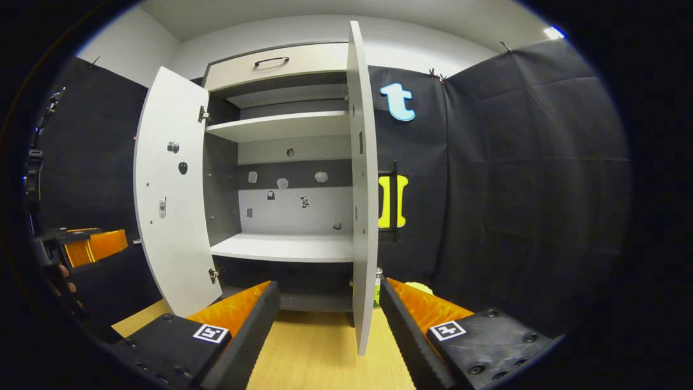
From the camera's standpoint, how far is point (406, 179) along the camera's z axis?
0.998 metres

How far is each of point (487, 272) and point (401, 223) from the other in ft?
1.872

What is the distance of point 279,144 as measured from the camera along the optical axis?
76.2cm

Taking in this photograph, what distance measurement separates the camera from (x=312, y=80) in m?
0.581

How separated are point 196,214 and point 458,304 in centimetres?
133.1

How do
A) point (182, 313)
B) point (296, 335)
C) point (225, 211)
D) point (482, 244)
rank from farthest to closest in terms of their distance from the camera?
point (482, 244) → point (225, 211) → point (296, 335) → point (182, 313)

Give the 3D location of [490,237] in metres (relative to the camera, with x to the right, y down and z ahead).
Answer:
(0.720, 0.239, 0.814)

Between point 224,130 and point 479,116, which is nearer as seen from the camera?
point 224,130

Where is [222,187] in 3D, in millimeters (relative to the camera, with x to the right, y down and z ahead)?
(-442, -31, 637)

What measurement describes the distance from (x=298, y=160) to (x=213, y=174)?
0.330 metres

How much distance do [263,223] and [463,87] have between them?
1.385 meters

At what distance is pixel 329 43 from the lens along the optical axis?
0.521 meters

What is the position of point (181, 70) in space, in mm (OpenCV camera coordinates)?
(-1136, -1010, 809)

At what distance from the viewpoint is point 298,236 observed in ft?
2.366

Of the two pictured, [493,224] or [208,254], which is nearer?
[208,254]

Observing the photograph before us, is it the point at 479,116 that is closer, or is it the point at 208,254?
the point at 208,254

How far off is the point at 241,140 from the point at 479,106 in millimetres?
1220

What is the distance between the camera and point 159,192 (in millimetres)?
365

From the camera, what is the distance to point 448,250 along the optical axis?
1030mm

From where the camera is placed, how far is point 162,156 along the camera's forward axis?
36.1 cm

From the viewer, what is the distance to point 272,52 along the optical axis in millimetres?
503

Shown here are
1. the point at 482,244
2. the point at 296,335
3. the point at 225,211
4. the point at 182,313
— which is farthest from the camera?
the point at 482,244

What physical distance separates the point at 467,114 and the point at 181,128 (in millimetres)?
1308
